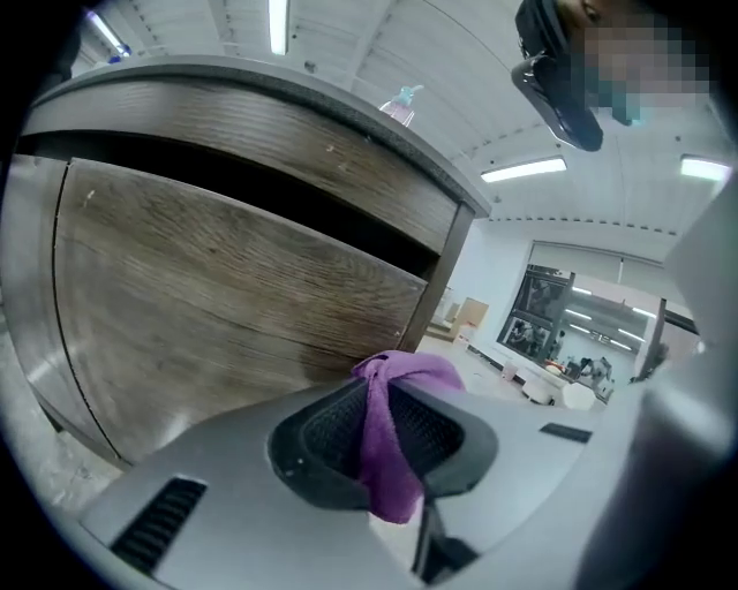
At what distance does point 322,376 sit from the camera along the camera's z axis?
125 millimetres

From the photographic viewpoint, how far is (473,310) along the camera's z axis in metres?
3.37

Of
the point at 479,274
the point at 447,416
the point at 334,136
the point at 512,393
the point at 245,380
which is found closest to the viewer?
the point at 447,416

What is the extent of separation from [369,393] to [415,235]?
0.11 metres

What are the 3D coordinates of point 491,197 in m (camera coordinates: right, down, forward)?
(2.214, -1.802, 2.626)

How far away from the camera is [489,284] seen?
3.26 metres

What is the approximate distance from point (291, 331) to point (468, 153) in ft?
10.55

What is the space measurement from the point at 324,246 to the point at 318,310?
0.04m

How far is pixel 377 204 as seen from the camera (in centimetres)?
10.4

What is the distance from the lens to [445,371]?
113 millimetres

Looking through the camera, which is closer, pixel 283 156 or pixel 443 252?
pixel 283 156

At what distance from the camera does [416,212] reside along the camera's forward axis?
11.5cm

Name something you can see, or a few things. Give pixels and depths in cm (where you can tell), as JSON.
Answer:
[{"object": "spray bottle", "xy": [399, 104]}, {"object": "cloth", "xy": [392, 433]}, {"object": "wood-grain cabinet door", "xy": [230, 301], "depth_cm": 9.1}]

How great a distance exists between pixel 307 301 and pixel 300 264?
2.4cm

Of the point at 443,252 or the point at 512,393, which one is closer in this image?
the point at 443,252

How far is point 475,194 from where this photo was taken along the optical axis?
0.12 meters

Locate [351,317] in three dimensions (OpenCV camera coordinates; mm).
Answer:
(-15, 16, 121)

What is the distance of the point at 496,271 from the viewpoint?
319.3 cm
